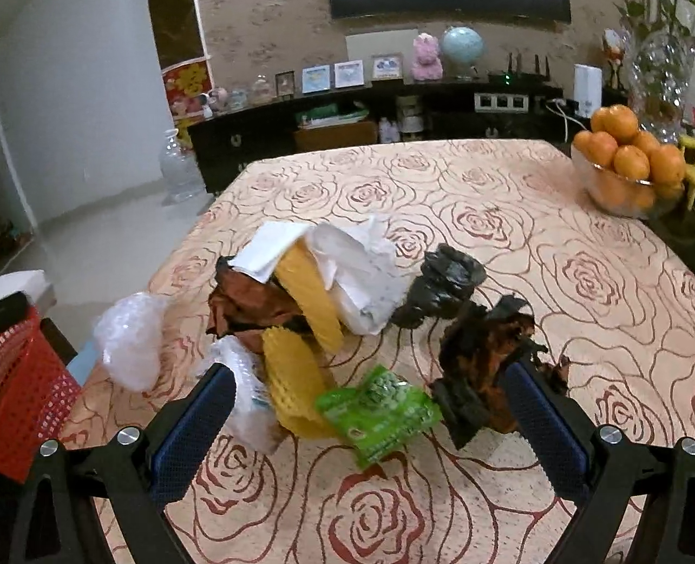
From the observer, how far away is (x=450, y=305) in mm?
239

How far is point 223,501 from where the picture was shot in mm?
163

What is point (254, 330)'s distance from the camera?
238 mm

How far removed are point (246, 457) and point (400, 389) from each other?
0.109m

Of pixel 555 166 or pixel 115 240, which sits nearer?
pixel 555 166

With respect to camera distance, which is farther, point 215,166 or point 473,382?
point 215,166

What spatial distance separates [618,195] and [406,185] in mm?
295

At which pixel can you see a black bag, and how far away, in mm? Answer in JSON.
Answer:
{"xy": [444, 286], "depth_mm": 234}

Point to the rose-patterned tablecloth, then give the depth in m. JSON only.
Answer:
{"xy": [482, 540], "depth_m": 0.124}

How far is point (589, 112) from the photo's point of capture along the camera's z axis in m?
0.997

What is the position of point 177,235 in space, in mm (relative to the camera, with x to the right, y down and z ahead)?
(-794, -211, 1409)

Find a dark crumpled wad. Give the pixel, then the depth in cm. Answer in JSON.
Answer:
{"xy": [487, 362], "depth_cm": 15.9}

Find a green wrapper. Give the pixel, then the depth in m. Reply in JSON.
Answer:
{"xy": [379, 410], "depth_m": 0.179}

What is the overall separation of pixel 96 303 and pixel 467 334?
1481 mm

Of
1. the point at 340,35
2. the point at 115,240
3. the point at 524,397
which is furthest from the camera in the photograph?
the point at 115,240

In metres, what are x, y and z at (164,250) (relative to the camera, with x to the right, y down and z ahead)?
(-0.820, -0.137, 1.330)

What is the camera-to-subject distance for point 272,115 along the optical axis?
128.8 centimetres

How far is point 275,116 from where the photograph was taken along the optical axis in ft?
4.235

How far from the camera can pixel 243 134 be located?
1.333 meters

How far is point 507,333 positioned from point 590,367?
0.350 ft

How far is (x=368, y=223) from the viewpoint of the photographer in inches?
15.16
